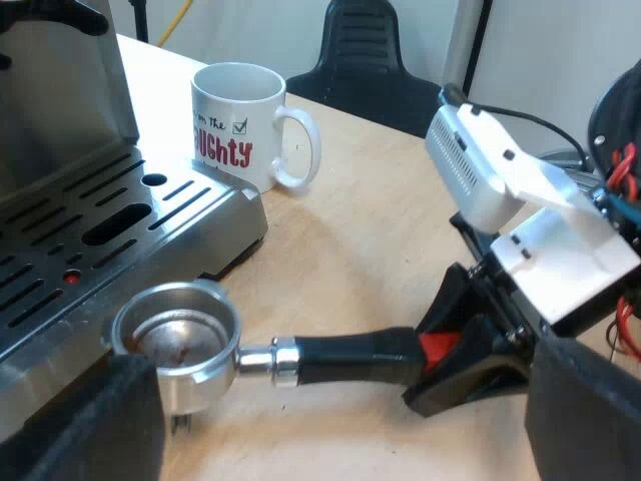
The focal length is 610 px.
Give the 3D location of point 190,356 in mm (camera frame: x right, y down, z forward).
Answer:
(-70, 51, 307)

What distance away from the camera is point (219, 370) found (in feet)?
0.948

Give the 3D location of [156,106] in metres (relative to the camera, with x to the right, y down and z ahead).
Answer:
(-0.190, -0.164, 0.673)

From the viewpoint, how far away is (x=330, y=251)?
0.508m

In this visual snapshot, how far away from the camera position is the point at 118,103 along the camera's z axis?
0.485m

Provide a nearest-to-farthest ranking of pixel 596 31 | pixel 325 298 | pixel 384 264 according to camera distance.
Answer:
1. pixel 325 298
2. pixel 384 264
3. pixel 596 31

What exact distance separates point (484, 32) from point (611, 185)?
124.2 centimetres

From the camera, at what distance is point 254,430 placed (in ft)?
1.195

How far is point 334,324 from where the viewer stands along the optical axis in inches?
17.36

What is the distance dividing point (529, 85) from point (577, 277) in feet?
4.012

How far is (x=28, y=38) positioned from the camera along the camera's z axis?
15.49 inches

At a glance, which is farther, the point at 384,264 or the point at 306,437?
the point at 384,264

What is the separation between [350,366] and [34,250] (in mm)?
216

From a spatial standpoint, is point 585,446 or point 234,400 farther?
point 234,400

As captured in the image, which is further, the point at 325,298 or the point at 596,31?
the point at 596,31

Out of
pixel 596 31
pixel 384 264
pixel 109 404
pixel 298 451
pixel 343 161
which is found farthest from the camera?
pixel 596 31

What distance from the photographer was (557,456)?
108mm

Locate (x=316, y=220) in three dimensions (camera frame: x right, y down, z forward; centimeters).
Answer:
(-1.1, -3.1, 54.0)

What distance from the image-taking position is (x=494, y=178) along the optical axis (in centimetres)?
27.0

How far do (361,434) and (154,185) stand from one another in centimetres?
24.7

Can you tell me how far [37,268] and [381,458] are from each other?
9.32 inches

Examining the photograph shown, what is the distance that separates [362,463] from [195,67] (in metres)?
0.577

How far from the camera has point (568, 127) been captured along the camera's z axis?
4.566 feet
